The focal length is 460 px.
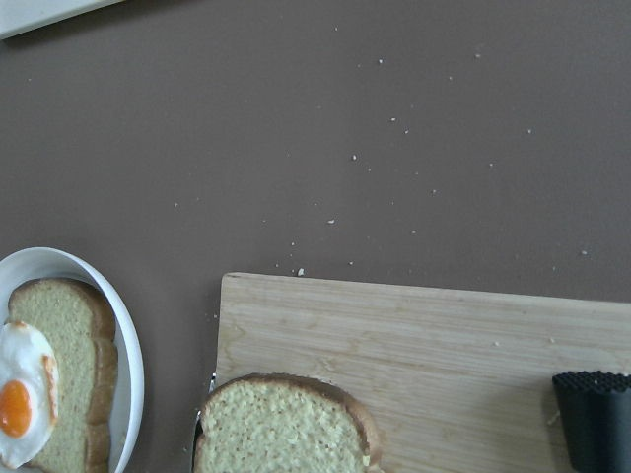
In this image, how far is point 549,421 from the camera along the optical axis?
0.207m

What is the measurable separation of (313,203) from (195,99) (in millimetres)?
122

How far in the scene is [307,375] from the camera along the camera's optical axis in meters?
0.257

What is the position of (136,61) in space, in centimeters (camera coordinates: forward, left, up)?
(35.2, 13.9, 13.4)

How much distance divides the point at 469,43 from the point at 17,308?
1.218 ft

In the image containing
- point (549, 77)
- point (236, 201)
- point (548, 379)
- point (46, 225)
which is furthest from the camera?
point (46, 225)

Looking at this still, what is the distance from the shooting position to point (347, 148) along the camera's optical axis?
276mm

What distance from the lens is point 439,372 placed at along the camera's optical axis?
0.747ft

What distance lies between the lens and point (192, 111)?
32.6 cm

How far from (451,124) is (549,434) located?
0.529 feet

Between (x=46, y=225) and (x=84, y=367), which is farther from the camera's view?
(x=46, y=225)

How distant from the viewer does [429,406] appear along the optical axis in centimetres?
22.8

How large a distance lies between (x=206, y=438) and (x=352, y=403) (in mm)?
89

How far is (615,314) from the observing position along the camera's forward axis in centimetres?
20.0

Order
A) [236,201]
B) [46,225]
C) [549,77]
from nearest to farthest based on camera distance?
[549,77] < [236,201] < [46,225]

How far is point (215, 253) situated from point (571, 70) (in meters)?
0.234

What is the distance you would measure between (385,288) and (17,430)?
29.4 cm

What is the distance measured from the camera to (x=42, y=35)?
401 millimetres

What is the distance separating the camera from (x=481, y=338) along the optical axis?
0.725 feet

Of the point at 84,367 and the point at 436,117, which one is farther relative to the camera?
the point at 84,367

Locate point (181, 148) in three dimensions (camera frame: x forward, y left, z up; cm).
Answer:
(32.8, 9.7, 6.2)

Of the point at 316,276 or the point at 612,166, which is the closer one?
the point at 612,166

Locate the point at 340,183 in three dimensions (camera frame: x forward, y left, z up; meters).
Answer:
(0.276, -0.014, 0.031)
